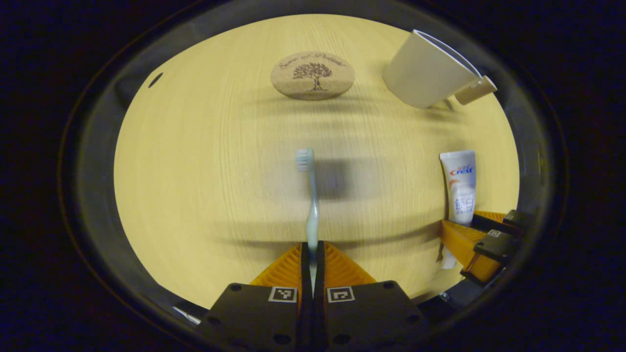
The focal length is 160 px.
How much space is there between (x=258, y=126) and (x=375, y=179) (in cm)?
11.8

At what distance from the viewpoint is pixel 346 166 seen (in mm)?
131

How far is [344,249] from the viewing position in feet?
0.448

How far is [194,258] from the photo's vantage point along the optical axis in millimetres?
141

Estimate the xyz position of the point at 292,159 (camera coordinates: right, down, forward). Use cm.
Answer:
(-1.8, -2.1, 13.1)

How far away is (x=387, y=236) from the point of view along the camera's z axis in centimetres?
13.5

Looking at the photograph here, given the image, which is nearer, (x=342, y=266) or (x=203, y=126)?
(x=342, y=266)

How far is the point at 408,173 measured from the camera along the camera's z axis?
130 mm

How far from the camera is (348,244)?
13.6cm

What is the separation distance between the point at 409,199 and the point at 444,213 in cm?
6.6

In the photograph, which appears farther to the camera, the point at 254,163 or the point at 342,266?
the point at 254,163

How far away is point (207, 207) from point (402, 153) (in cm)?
20.4

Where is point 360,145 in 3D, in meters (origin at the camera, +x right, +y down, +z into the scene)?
(0.042, -0.035, 0.129)

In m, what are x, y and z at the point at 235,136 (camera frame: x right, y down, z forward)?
(-0.072, -0.047, 0.129)

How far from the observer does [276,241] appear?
0.136 meters

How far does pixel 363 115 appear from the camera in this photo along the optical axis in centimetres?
12.7

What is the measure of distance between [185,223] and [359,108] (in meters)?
0.240

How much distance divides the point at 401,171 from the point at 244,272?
20.9cm

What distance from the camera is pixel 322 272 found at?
8.7 cm

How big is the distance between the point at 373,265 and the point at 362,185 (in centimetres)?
10.3
